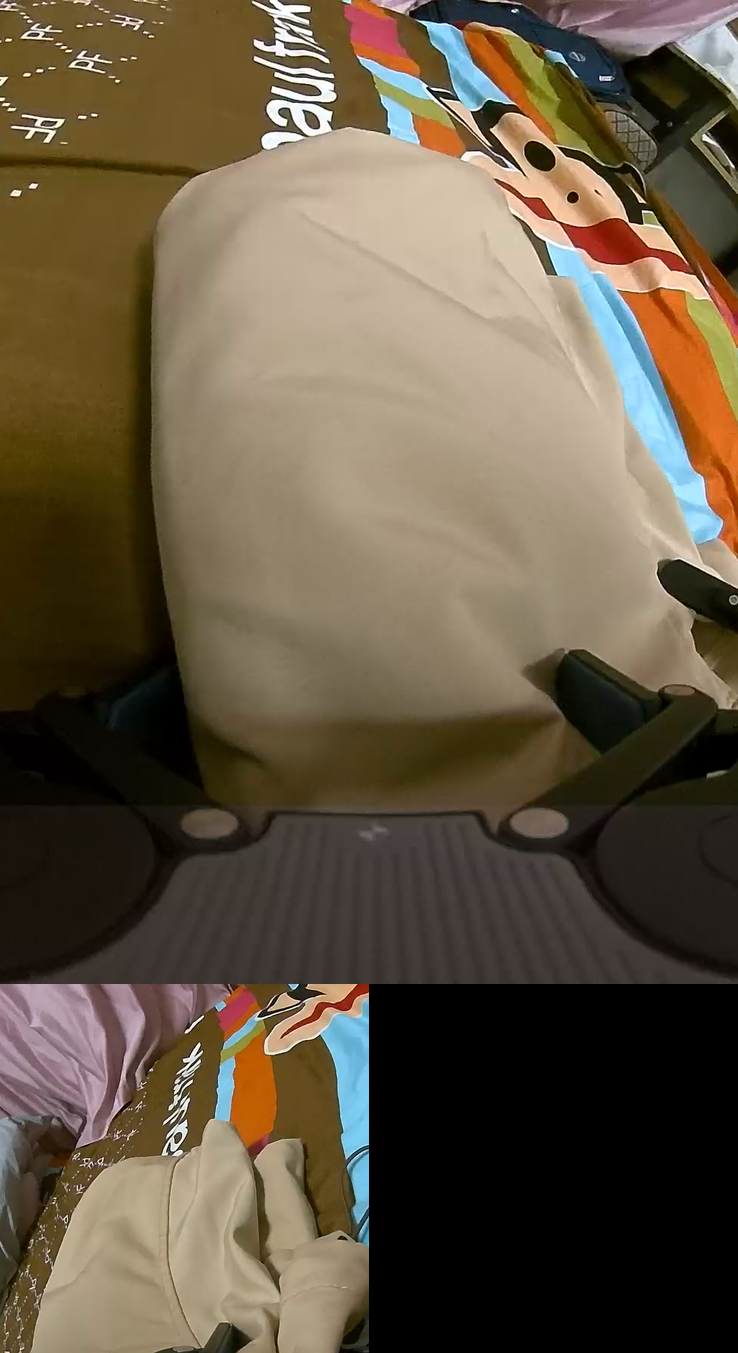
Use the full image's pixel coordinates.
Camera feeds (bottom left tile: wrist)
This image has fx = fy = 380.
> Tell me the distance between the spot at 11,1286 and the purple quilt at 63,991.
About 30.6 in.
> How far is the purple quilt at 63,991 from me, looking through this camera?
About 37.4 in.
> Range to the spot at 11,1286?
About 35.0 in.
